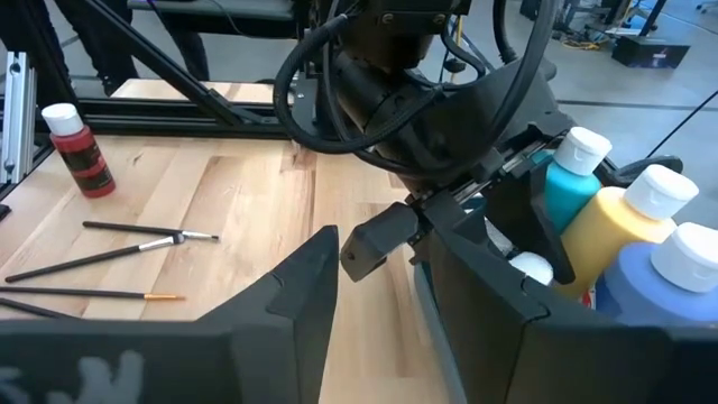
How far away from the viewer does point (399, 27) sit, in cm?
Estimated at 18.3 cm.

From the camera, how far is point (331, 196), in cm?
Close to 43.0 cm.

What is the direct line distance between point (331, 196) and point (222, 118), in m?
Best guess: 0.194 m.

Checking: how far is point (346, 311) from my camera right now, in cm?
Looks like 31.6 cm.

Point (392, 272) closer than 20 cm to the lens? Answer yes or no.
no

